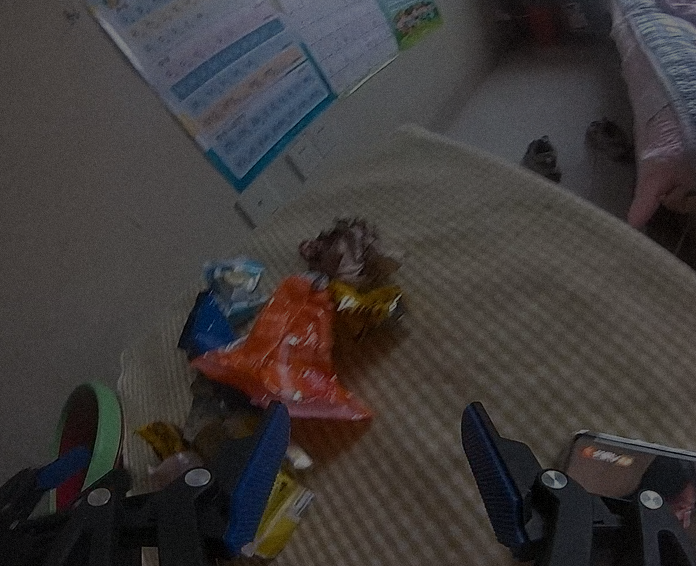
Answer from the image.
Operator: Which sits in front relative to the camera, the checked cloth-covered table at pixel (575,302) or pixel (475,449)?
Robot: Pixel (475,449).
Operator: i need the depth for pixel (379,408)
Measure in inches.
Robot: 9.0in.
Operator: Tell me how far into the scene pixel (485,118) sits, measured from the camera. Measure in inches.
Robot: 47.6in.
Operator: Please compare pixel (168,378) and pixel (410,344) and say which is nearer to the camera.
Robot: Pixel (410,344).
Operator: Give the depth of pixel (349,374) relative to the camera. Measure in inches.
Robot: 10.1in.
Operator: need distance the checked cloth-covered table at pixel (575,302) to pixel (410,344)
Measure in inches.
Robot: 4.8in.
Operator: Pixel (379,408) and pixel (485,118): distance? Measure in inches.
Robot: 52.2in.
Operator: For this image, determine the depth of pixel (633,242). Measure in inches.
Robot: 8.1in.
